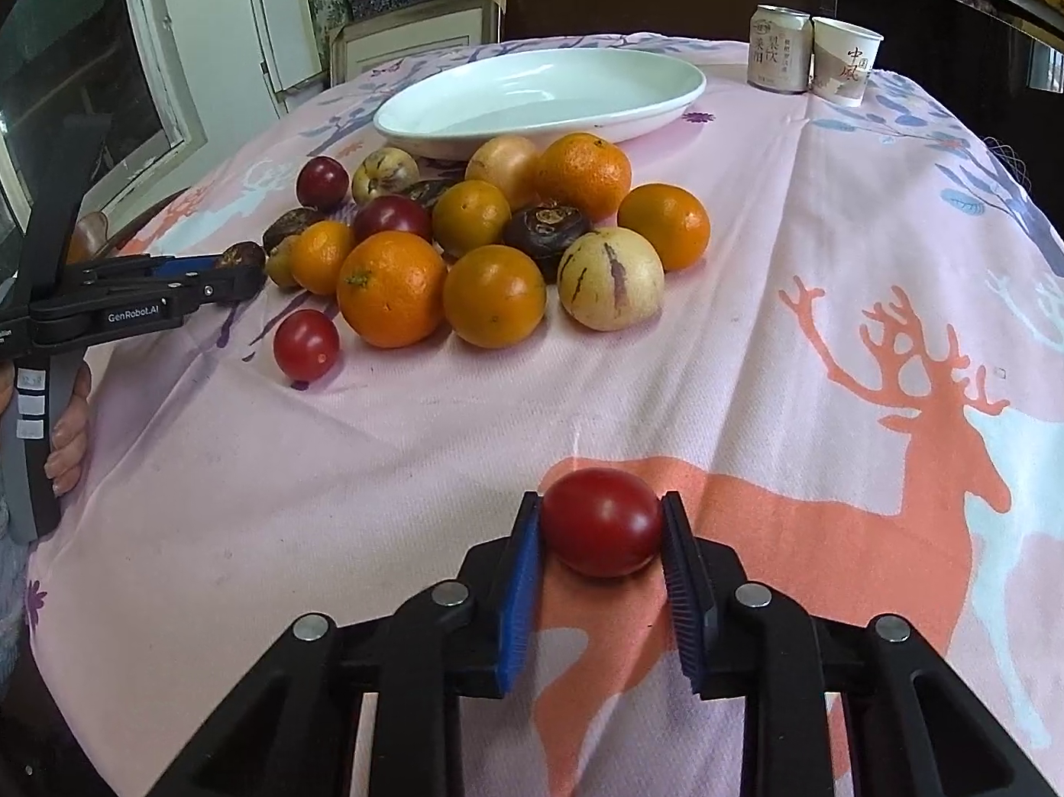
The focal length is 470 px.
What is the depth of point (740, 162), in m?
0.264
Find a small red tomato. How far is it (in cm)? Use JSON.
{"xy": [602, 520], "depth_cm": 10.2}
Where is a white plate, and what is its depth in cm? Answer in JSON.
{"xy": [543, 96], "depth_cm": 35.4}
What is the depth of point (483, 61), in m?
0.371
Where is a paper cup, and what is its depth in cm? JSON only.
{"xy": [844, 51], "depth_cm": 31.2}
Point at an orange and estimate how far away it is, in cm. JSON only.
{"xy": [390, 285], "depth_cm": 15.2}
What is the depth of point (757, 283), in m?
0.187
